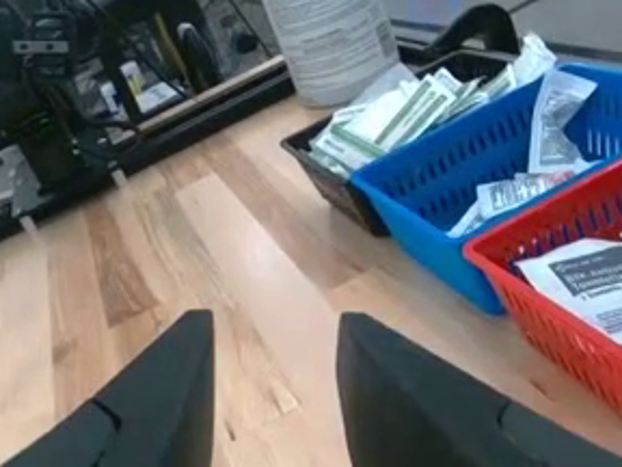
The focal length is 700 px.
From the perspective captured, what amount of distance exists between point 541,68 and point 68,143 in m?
0.469

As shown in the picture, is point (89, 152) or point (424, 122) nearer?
point (424, 122)

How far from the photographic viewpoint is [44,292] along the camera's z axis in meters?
0.556

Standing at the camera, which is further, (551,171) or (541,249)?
(551,171)

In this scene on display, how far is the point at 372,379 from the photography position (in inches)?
3.54

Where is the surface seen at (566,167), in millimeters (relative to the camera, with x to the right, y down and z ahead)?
(143, -38, 420)

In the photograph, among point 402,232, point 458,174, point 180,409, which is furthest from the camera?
point 458,174

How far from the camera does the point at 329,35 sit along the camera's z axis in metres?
0.654

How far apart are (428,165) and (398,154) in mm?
21

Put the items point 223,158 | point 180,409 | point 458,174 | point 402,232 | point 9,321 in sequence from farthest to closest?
1. point 223,158
2. point 9,321
3. point 458,174
4. point 402,232
5. point 180,409

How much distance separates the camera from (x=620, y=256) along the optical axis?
303mm

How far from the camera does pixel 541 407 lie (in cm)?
30.1

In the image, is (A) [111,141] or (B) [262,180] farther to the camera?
(A) [111,141]

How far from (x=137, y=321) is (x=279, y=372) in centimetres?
14.1

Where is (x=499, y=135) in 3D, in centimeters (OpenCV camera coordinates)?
(11.0, -5.9, 43.2)

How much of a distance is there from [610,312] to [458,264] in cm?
7.5

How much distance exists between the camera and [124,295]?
0.505 metres

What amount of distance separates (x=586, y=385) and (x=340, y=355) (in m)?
0.227

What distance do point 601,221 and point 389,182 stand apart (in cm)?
12.2

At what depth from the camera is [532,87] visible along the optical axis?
16.95 inches

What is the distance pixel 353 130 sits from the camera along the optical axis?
0.479m

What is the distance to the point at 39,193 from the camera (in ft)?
2.318

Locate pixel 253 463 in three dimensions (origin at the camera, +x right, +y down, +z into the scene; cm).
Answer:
(-2.7, 10.5, 32.2)
